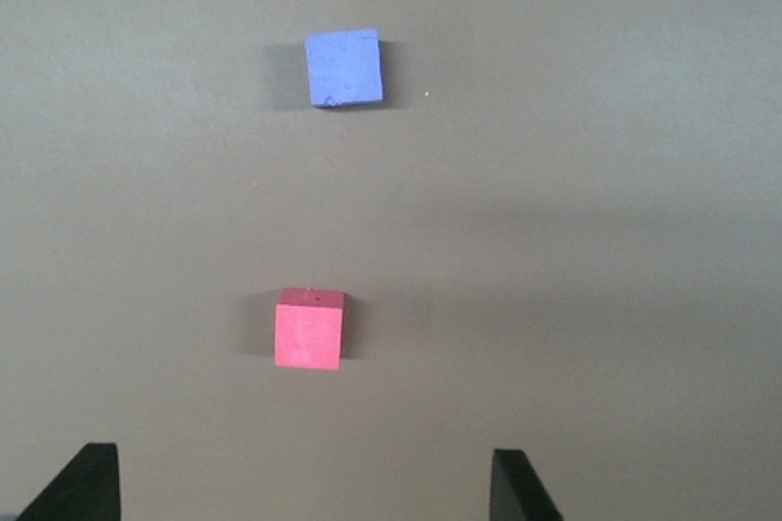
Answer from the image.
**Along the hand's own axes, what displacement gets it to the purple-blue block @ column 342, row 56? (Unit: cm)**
0.7 cm to the right, 18.9 cm up, 38.4 cm forward.

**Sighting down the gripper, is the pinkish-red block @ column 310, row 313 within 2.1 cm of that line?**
No.

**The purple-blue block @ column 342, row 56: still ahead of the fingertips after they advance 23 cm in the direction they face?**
Yes.

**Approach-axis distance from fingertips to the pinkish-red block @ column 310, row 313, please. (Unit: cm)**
Around 40.8 cm.

